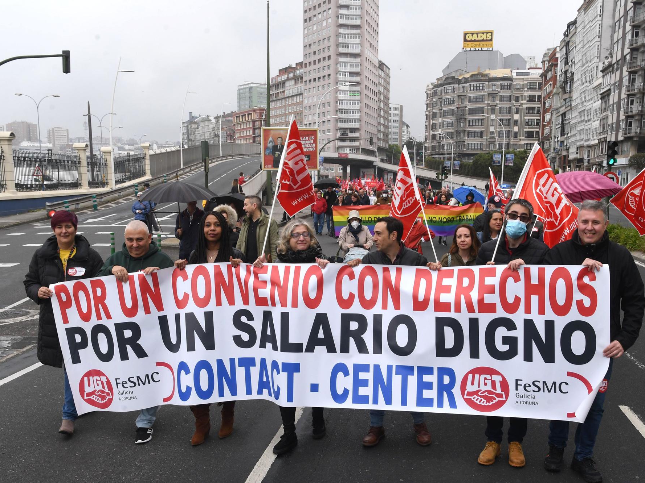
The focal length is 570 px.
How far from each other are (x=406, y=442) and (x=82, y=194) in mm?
35949

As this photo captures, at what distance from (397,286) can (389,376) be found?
68cm

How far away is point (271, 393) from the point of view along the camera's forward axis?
4378 millimetres

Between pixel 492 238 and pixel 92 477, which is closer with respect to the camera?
pixel 92 477

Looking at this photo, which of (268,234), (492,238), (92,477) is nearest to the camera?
(92,477)

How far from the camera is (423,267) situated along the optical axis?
14.2 ft

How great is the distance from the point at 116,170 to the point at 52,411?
42.8m

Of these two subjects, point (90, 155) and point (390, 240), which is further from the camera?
point (90, 155)

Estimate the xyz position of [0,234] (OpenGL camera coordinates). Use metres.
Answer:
(-11.97, 0.26, -21.13)

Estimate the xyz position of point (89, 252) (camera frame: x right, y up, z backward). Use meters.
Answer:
(-1.99, -0.10, -4.84)

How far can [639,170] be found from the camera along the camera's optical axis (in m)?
55.4

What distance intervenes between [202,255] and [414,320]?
1804mm

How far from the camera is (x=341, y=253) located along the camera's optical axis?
890 centimetres

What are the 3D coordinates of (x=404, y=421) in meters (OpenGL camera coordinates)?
(0.71, -1.57, -4.94)

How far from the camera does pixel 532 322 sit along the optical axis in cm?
410

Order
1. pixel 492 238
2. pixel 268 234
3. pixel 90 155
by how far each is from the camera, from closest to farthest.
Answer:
1. pixel 268 234
2. pixel 492 238
3. pixel 90 155

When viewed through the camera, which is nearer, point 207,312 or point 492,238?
point 207,312

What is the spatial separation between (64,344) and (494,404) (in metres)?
3.36

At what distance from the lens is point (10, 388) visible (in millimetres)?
5673

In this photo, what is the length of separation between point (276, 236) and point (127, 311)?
9.63 feet

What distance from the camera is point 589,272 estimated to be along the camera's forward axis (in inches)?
155

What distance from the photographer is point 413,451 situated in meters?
4.33

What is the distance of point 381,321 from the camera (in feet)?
14.1
